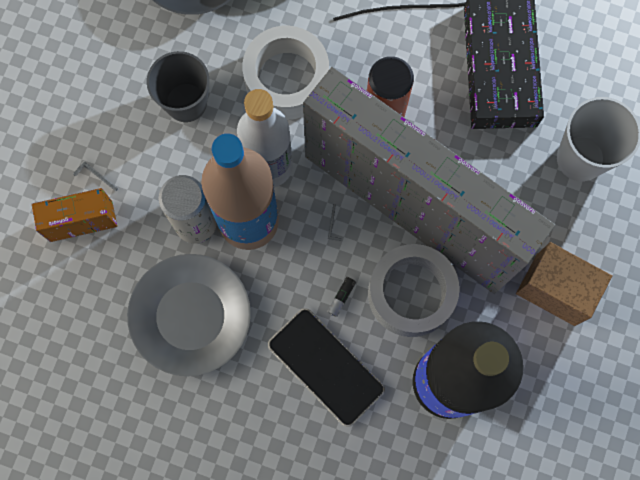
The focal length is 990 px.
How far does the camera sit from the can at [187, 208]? 111 cm
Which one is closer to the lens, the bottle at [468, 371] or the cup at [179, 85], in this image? the bottle
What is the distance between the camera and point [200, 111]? 125 cm
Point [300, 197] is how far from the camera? 125 cm
